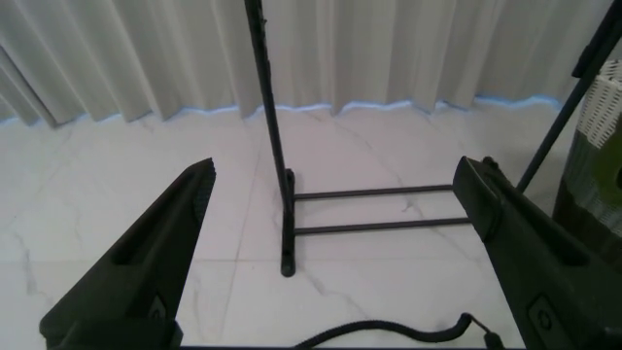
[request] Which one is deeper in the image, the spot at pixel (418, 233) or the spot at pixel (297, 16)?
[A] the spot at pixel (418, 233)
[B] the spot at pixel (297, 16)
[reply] [B]
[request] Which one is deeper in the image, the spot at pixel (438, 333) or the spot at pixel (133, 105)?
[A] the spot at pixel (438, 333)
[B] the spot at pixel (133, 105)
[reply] [B]
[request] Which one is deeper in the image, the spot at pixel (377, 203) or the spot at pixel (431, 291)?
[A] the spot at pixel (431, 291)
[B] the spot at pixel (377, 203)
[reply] [B]
